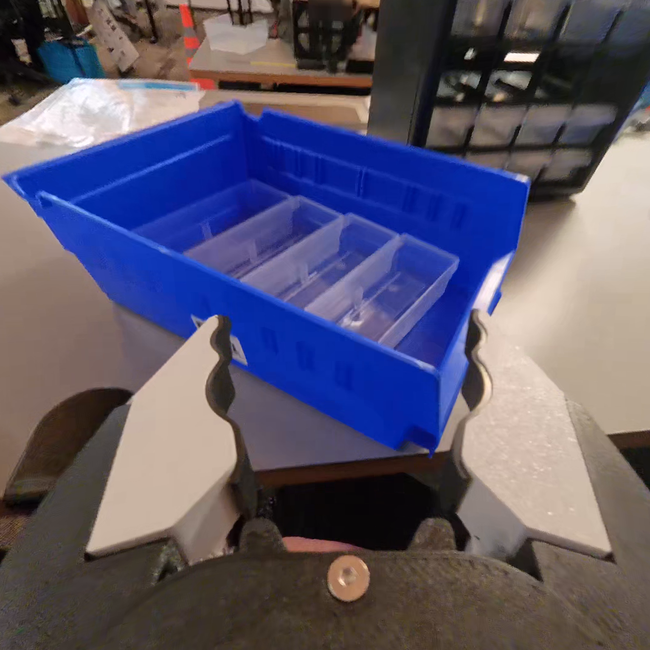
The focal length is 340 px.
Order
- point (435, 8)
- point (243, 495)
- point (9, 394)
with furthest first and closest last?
point (435, 8), point (9, 394), point (243, 495)

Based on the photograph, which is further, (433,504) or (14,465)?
(433,504)

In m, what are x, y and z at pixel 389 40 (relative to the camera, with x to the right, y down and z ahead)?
(0.074, -0.307, 0.393)

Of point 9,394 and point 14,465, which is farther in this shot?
point 9,394

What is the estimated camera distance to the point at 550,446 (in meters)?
0.07

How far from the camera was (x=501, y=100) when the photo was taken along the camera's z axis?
36.5 cm

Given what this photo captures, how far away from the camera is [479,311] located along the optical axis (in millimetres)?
123

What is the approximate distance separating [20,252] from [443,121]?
16.99 inches

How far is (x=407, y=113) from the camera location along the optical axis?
0.37 metres

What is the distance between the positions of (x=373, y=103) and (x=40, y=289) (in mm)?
427

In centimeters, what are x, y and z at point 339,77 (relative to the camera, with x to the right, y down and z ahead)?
(7.8, -109.1, 161.5)

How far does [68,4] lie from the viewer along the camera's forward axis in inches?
158.83

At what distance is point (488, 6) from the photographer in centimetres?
30.0

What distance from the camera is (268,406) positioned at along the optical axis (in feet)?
0.77

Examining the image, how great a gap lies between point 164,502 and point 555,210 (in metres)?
0.53

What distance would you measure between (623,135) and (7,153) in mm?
1011

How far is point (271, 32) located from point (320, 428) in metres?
2.47

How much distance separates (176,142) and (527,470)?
13.76 inches

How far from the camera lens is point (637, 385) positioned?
0.809ft

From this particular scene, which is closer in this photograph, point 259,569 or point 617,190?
point 259,569

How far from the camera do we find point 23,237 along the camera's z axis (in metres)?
0.36

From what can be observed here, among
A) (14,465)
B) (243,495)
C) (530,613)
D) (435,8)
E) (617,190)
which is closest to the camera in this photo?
(530,613)

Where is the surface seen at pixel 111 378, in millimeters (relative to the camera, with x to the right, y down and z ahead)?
(-147, 40, 248)
